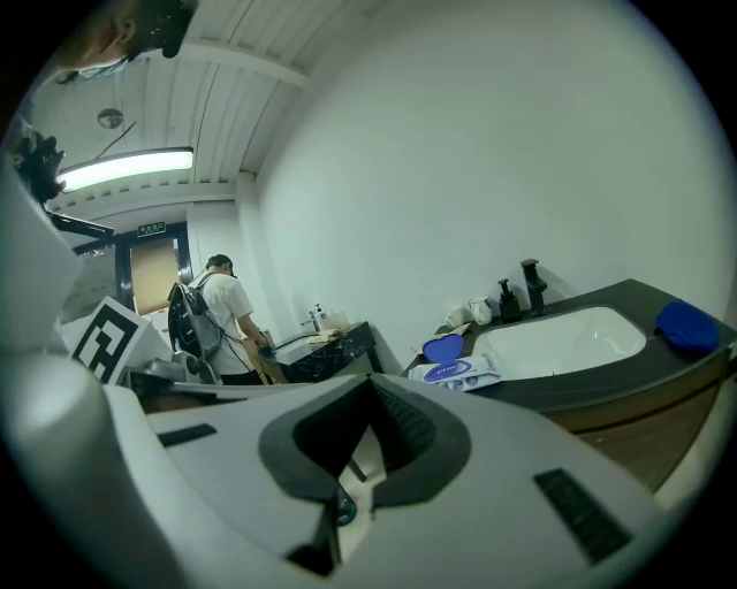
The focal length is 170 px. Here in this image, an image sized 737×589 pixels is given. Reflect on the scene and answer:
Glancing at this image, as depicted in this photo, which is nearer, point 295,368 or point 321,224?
point 295,368

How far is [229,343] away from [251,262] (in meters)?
1.03

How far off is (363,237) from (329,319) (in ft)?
1.87

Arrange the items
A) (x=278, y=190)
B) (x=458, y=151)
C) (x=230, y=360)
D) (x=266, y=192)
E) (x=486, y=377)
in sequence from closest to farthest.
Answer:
1. (x=486, y=377)
2. (x=458, y=151)
3. (x=230, y=360)
4. (x=278, y=190)
5. (x=266, y=192)

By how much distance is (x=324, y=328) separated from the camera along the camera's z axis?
1170 millimetres

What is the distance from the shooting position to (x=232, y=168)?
154.7 centimetres

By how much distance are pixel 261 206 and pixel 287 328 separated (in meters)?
1.42

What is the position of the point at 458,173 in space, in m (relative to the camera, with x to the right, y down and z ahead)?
(0.348, -0.459, 0.547)

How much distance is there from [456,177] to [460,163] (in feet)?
0.19

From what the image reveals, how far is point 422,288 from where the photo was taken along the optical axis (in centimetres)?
77.3

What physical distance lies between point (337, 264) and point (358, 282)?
199 millimetres

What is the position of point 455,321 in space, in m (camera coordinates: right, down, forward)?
(0.343, 0.117, 0.638)

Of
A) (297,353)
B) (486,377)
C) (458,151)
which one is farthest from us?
(297,353)

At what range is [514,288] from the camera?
0.53m

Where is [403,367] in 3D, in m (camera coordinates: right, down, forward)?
(0.204, 0.439, 0.949)

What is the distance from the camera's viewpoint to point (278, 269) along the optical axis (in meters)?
1.70

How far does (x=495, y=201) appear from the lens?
1.637 ft

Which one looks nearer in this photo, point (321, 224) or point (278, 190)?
point (321, 224)

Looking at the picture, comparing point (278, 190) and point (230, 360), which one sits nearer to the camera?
point (230, 360)

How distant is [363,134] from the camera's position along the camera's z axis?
2.453ft

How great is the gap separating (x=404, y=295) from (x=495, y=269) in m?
0.42

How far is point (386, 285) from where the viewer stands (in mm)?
894

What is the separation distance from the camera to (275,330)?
1610mm
